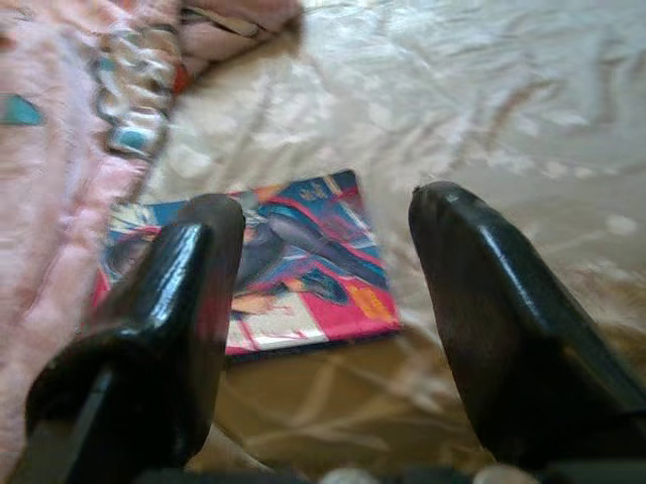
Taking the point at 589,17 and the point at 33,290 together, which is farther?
the point at 589,17

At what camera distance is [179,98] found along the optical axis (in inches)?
18.85

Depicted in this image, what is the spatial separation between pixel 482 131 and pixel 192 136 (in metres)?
0.31

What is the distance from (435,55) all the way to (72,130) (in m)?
0.44

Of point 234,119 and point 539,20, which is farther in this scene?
point 539,20

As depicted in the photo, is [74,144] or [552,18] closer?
[74,144]

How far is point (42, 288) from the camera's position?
0.29 meters

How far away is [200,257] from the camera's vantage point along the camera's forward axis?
6.7cm

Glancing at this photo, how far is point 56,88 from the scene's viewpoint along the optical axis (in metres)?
0.41

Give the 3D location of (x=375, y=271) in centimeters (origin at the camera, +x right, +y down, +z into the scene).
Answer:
(4.2, 2.4, 30.0)

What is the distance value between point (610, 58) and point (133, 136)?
564mm

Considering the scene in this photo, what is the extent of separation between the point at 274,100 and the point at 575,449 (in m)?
0.47

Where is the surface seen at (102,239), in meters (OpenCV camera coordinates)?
(-0.172, 0.000, 0.317)

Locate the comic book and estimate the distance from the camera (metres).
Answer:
[268, 257], 0.311 metres

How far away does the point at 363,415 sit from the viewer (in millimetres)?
271

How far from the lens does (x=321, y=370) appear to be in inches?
10.76

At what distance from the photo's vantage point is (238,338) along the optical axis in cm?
26.8

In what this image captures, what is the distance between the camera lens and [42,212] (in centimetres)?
33.0
